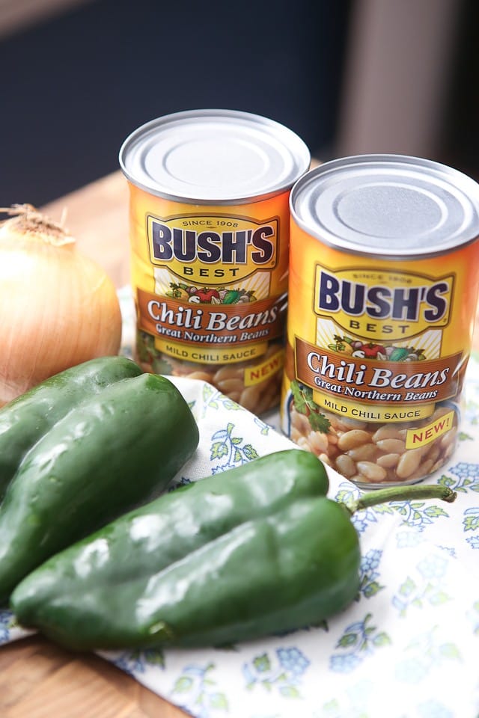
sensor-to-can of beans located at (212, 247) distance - 54.4 centimeters
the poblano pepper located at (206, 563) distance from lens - 47.8 centimeters
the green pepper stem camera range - 51.7 centimeters
